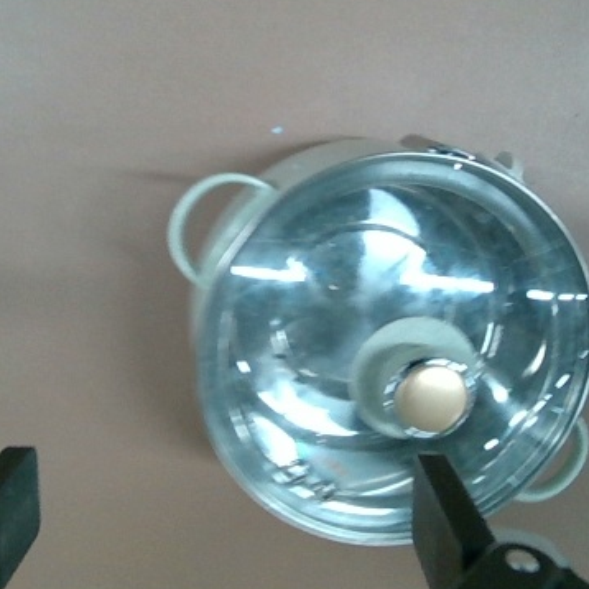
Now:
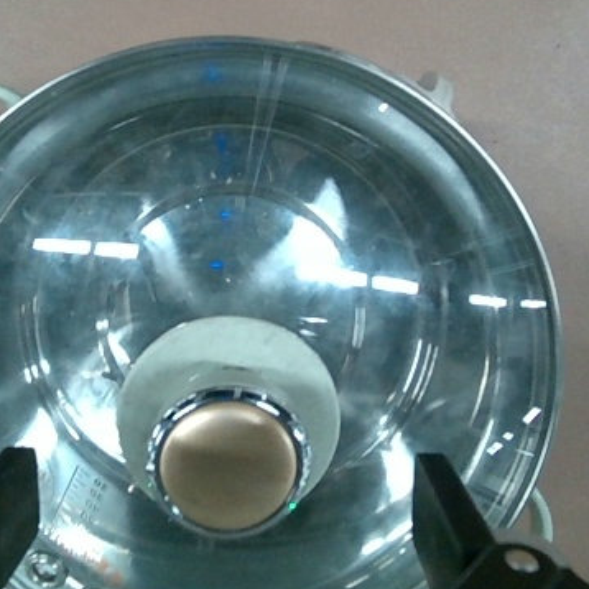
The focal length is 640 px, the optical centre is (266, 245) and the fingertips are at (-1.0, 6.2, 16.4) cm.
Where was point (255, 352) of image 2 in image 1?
[432, 336]
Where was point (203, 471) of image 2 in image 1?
[423, 403]
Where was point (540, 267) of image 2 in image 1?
[580, 272]
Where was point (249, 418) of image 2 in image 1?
[444, 373]
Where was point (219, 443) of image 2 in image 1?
[431, 387]
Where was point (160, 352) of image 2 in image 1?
[379, 340]
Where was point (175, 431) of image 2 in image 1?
[404, 383]
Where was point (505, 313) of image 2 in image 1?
[555, 300]
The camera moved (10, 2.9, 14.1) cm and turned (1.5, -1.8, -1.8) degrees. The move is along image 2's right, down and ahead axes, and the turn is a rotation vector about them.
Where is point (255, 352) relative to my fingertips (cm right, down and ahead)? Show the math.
In image 1: (432, 336)
Lens distortion: small
Corrected for the turn = (432, 336) rotated by (-1.5, 1.8, 1.8) degrees = (451, 360)
Disparity in x = 451 - 255 = 196 px
Pixels from centre = 451 - 266 = 185 px
Depth = (focal length * move right - pixels from centre * move ahead) / disparity = (640 * 10 - 185 * 14.1) / 196 = (6400 - 2608.5) / 196 = 3791.5 / 196 = 19.3 cm
Right of the camera = (x - centre x) * depth / focal length = (255 - 266) * 19.3 / 640 = -0.3 cm
Down from the camera = (y - centre y) * depth / focal length = (352 - 245) * 19.3 / 640 = 3.2 cm
Offset = (right, down, depth) - fingertips = (-0.3, 3.2, 19.3) - (-1.0, 6.2, 16.4) = (0.7, -3.0, 2.9) cm
Would closing now pinch that exact spot? no
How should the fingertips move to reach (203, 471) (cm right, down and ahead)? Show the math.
In image 1: (423, 403)
Lens distortion: small
Corrected for the turn = (423, 403) rotated by (-1.5, 1.8, 1.8) degrees = (440, 428)
Disparity in x = 440 - 203 = 237 px
Pixels from centre = 440 - 266 = 174 px
Depth = (focal length * move right - pixels from centre * move ahead) / disparity = (640 * 10 - 174 * 14.1) / 237 = (6400 - 2453.4) / 237 = 3946.6 / 237 = 16.7 cm
Right of the camera = (x - centre x) * depth / focal length = (203 - 266) * 16.7 / 640 = -1.6 cm
Down from the camera = (y - centre y) * depth / focal length = (471 - 245) * 16.7 / 640 = 5.9 cm
Offset = (right, down, depth) - fingertips = (-1.6, 5.9, 16.7) - (-1.0, 6.2, 16.4) = (-0.6, -0.3, 0.3) cm
Would closing now pinch that exact spot? yes
